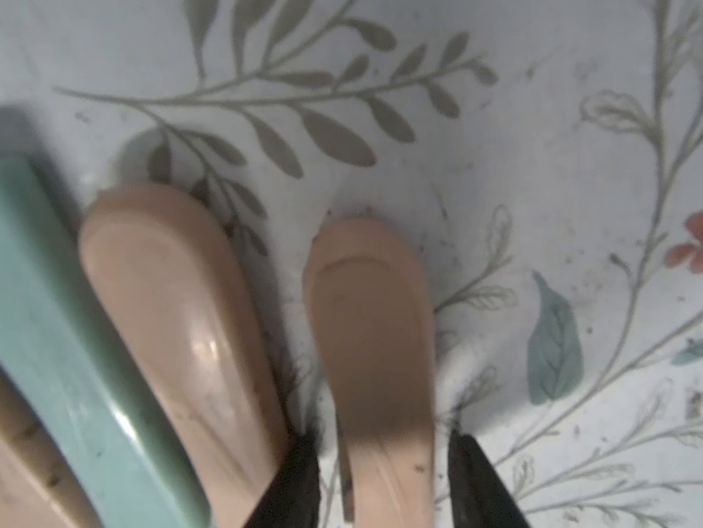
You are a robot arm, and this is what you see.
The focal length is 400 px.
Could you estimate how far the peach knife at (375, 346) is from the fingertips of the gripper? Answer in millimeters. 40
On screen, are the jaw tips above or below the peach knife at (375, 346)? below
